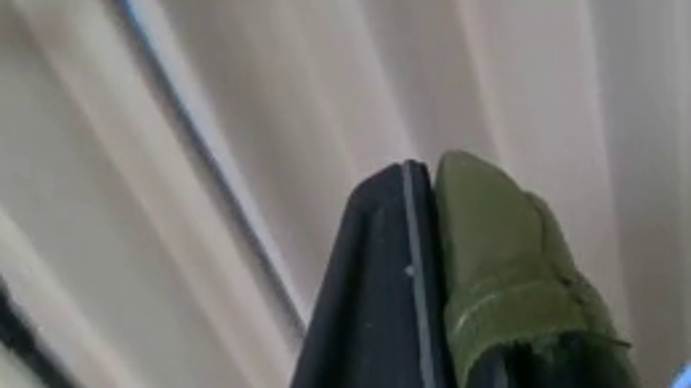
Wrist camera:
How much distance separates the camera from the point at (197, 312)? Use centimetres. 107.7 centimetres
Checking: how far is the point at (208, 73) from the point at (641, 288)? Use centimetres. 57.6 centimetres
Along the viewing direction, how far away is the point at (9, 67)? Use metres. 0.800 metres
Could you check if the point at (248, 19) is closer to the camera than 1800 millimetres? yes
